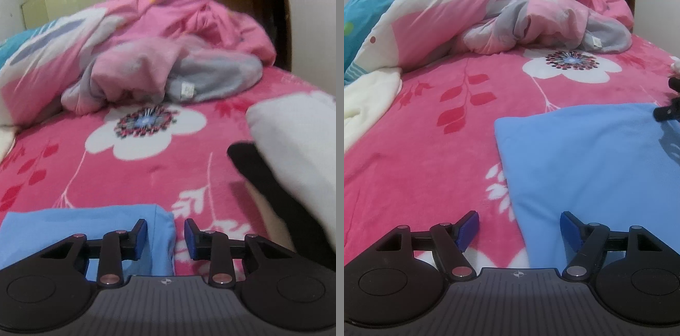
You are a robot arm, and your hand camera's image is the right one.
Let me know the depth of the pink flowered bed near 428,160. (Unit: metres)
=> around 0.22 metres
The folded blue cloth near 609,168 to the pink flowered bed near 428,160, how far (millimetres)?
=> around 202 millimetres
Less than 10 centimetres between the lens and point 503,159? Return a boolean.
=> false
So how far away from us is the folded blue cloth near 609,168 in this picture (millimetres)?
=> around 160 millimetres
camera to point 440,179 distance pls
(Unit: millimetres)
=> around 201 millimetres
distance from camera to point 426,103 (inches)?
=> around 13 inches
